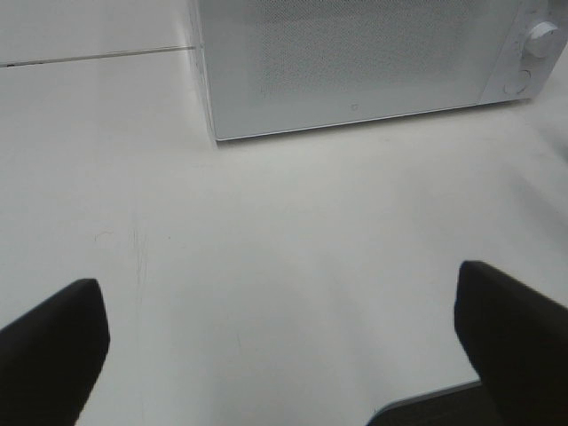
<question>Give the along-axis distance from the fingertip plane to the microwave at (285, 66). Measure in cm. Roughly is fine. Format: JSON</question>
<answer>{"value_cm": 39}</answer>
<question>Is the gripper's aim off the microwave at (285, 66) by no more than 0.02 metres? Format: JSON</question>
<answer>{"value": false}</answer>
